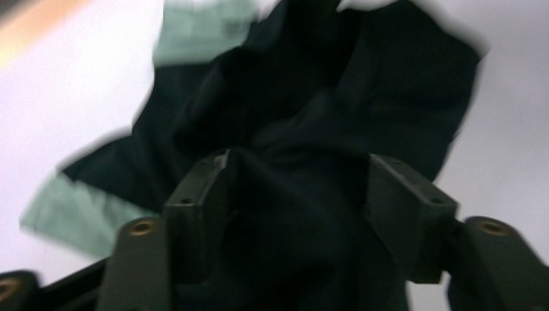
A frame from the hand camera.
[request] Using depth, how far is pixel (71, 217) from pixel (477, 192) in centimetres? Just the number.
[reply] 31.3
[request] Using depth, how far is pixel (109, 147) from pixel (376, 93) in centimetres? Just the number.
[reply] 21.4
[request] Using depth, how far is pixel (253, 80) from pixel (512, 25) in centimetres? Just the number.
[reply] 28.6
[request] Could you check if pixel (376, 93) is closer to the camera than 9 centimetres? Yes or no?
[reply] no
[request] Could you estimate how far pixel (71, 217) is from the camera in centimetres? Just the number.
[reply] 21.0
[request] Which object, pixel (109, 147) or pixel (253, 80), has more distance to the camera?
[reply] pixel (109, 147)
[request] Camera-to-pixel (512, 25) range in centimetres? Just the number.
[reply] 28.6
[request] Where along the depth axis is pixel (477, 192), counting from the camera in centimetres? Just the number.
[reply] 22.0
